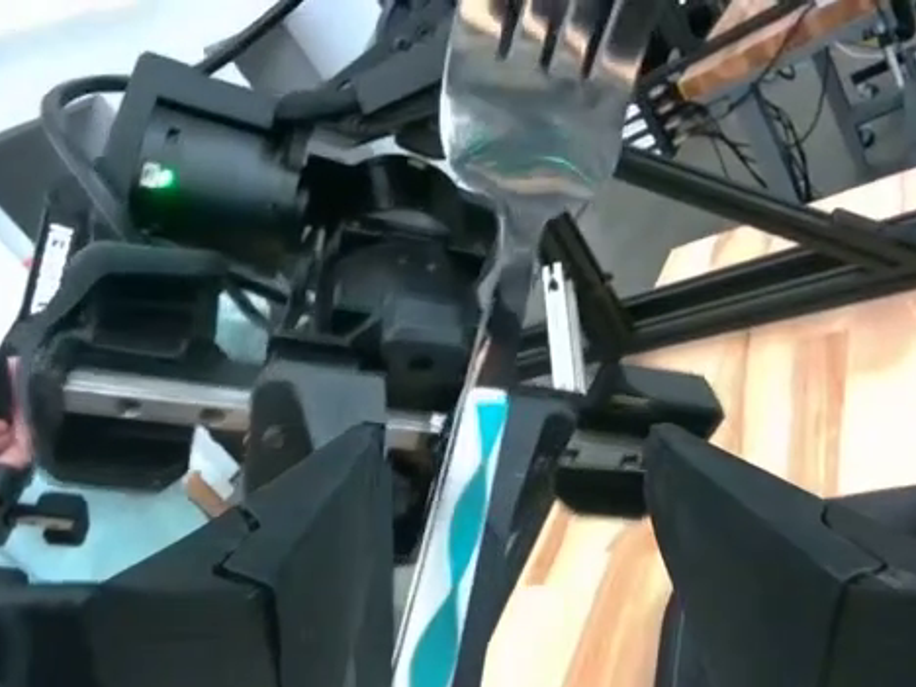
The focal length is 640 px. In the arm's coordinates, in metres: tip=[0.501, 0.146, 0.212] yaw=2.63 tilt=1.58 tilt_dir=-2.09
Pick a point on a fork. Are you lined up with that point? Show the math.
Fork: pixel (517, 118)
Spot straight below the gripper: (527, 456)
Error right in the picture ≈ 0.029 m
Error up in the picture ≈ 0.011 m
Picture right, in the arm's axes = (cos(yaw), sin(yaw)) = (cos(2.63), sin(2.63)) = (-0.872, 0.490)
Picture up, in the arm's axes = (-sin(yaw), cos(yaw)) = (-0.490, -0.872)
Move = error right × picture right + error up × picture up = 0.029 × (-0.872, 0.490) + 0.011 × (-0.490, -0.872) = (-0.031, 0.005) m
New position = tip + move = (0.501, 0.146) + (-0.031, 0.005) = (0.470, 0.151) m
Distance to move = √((-0.031)² + 0.005²) = 0.031 m
Lined up (within 0.02 m)? 0.031 ≥ 0.02, so no
